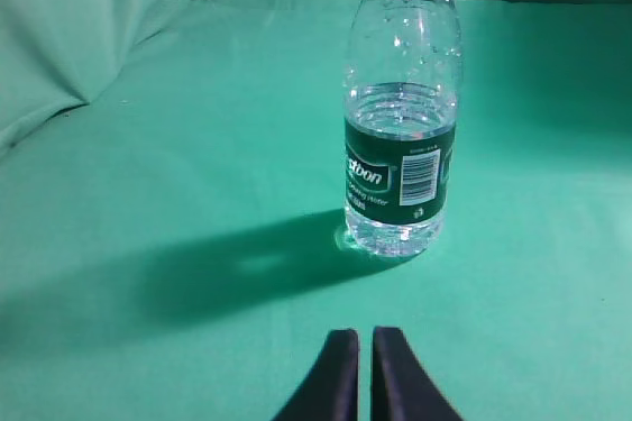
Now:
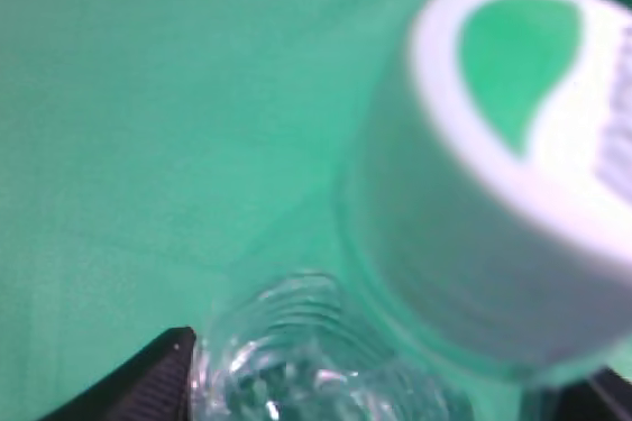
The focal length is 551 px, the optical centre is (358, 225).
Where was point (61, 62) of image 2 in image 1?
[245, 101]
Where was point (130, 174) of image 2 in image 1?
[292, 137]
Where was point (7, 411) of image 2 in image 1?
[256, 222]
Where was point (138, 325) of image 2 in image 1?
[311, 189]
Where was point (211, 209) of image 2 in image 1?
[339, 145]
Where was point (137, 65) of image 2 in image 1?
[284, 96]
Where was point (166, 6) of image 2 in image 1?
[294, 71]
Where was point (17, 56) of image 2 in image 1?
[222, 102]
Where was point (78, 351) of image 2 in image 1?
[284, 200]
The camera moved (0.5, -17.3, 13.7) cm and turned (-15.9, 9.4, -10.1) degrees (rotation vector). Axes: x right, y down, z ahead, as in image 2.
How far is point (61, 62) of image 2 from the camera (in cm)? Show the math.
Match in image 1: (245, 101)
Lens distortion: small
Corrected for the turn = (245, 101) rotated by (15.9, -9.4, 10.1) degrees = (170, -117)
Shift in y = -117 - 62 = -179 px
Pixels from centre = -117 - 225 = -342 px
Depth = (focal length * move down - pixels from centre * move ahead) / shift = (551 * (-17.3) - (-342) * 13.7) / (-179) = (-9532.3 - (-4685.4)) / (-179) = -4846.9 / (-179) = 27.1 cm
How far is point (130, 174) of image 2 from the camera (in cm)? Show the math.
Match in image 1: (292, 137)
Lens distortion: small
Corrected for the turn = (292, 137) rotated by (15.9, -9.4, 10.1) degrees = (220, -58)
Shift in y = -58 - 174 = -232 px
Pixels from centre = -58 - 225 = -283 px
Depth = (focal length * move down - pixels from centre * move ahead) / shift = (551 * (-17.3) - (-283) * 13.7) / (-232) = (-9532.3 - (-3877.1)) / (-232) = -5655.2 / (-232) = 24.4 cm
